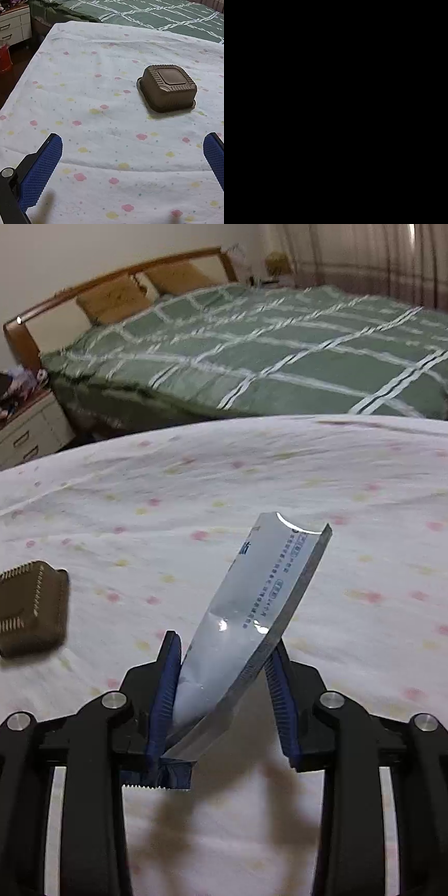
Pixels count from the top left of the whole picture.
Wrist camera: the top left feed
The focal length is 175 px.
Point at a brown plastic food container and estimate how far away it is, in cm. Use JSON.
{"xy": [167, 91], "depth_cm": 19.6}
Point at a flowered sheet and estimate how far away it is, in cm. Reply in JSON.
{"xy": [103, 128], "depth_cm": 17.9}
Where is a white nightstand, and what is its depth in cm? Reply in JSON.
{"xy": [3, 28], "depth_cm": 126.7}
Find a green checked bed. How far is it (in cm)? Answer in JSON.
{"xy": [138, 6], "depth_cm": 136.7}
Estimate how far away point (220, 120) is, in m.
0.210
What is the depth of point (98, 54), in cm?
28.6
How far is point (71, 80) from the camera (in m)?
0.229
